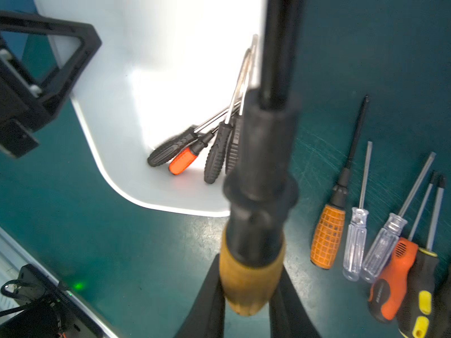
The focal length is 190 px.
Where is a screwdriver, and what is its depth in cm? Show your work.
Position in the image: (327, 236)
Endpoints: (319, 266), (367, 94)
Apparent span = √((367 − 319)² + (266 − 94)²) = 179 px
Physical span ≈ 18.4 cm
Depth = focal length × physical span ÷ apparent span = 190 × 18.4 ÷ 179 = 19.5 cm
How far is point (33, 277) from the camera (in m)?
0.336
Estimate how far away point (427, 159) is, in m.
0.198
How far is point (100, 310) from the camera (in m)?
0.315
